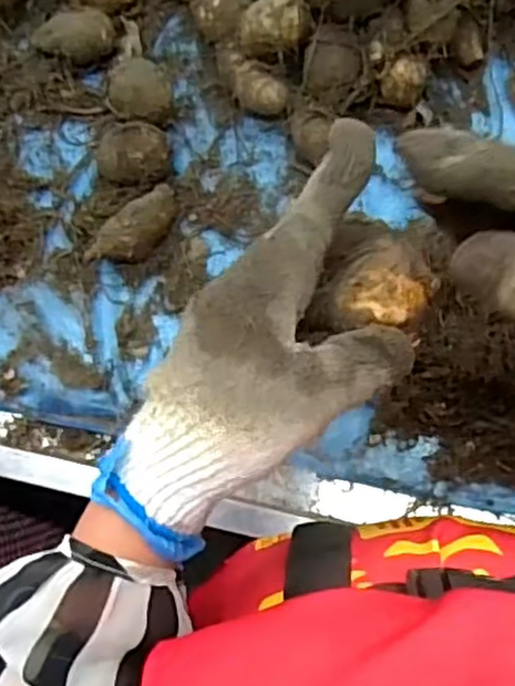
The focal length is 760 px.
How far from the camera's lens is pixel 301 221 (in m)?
0.311

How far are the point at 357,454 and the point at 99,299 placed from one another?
204 mm

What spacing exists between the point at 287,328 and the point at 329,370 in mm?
24

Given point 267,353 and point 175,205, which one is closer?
point 267,353

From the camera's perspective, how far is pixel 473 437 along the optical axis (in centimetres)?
47.4

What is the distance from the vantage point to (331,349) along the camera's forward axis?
1.011 ft

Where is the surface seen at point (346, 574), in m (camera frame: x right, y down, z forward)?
(0.040, 0.106, 0.338)

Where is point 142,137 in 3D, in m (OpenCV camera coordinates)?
(-0.076, -0.134, 0.506)

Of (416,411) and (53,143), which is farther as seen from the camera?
(53,143)

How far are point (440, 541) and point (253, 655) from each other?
0.132 metres

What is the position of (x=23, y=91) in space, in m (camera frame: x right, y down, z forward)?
(-0.166, -0.179, 0.550)

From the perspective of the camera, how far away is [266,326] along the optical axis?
0.993 ft

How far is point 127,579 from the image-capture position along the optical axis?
29.1 cm

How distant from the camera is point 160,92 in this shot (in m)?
0.517

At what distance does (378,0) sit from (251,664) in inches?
16.17

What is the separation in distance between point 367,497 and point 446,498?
5.0cm

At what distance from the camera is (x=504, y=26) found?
0.525 metres

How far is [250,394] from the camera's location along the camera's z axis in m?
0.294

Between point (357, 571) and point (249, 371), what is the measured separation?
11.3 centimetres

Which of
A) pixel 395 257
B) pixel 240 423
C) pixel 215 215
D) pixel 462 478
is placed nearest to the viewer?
pixel 240 423

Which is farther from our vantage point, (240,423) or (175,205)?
(175,205)

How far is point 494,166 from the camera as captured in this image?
0.306 meters

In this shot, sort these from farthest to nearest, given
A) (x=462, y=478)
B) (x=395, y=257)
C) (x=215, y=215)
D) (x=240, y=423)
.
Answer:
1. (x=215, y=215)
2. (x=462, y=478)
3. (x=395, y=257)
4. (x=240, y=423)
